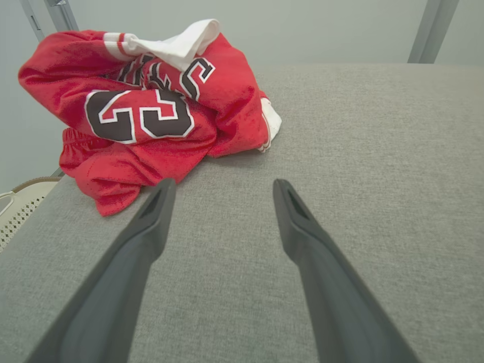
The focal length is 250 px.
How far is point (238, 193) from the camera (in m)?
0.21
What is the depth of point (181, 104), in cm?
22.0
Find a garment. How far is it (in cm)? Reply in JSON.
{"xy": [154, 115], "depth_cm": 20.3}
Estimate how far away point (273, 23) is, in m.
0.65
